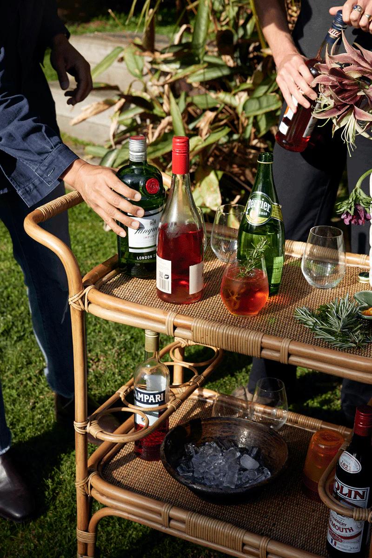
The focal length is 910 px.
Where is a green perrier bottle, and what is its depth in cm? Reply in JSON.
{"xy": [264, 222], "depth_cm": 174.2}
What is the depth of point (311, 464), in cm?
182.6
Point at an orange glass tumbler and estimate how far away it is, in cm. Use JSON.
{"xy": [319, 458], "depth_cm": 182.5}
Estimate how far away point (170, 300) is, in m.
1.70
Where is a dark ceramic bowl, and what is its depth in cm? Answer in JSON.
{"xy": [230, 432], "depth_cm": 196.3}
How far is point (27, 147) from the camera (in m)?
1.75
